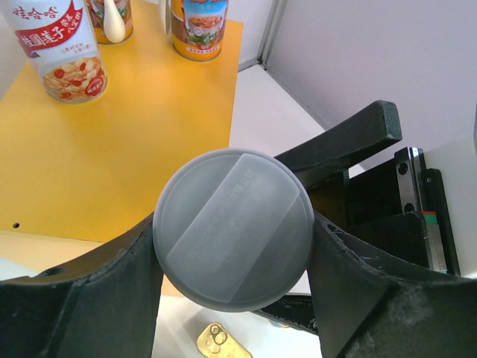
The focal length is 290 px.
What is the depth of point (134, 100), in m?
0.326
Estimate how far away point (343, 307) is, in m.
0.087
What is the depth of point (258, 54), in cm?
93.5
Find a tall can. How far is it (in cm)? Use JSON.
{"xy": [54, 30], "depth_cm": 23.7}
